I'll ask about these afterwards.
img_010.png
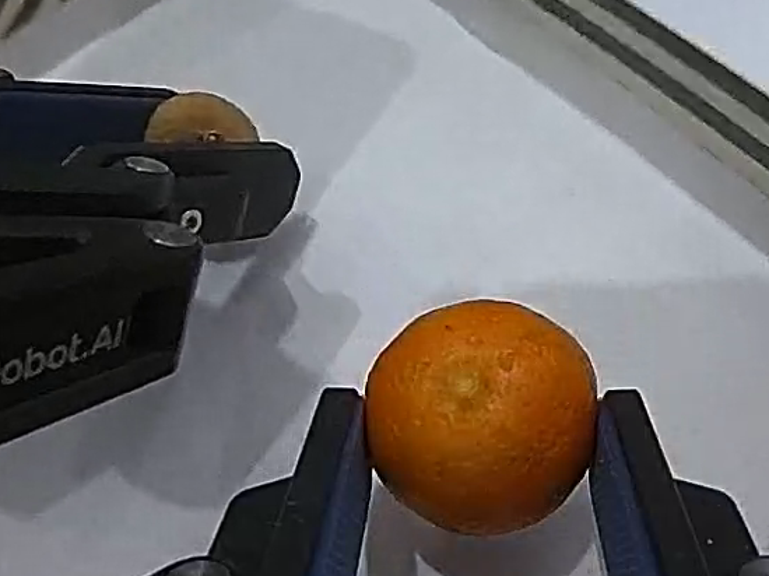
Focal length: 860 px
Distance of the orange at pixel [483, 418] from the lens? 107 mm.
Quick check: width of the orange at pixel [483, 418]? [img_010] 32 mm.
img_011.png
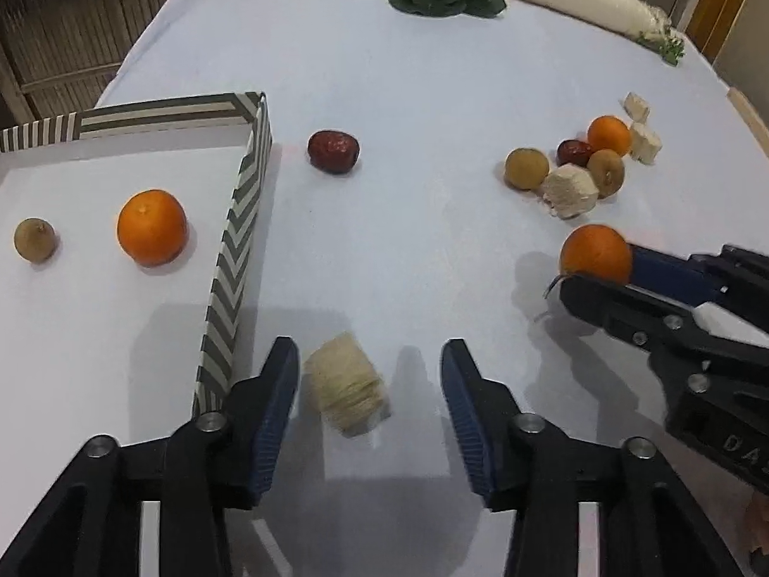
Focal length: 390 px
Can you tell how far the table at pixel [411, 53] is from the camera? 284 mm.
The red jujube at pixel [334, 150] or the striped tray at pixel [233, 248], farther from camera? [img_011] The red jujube.
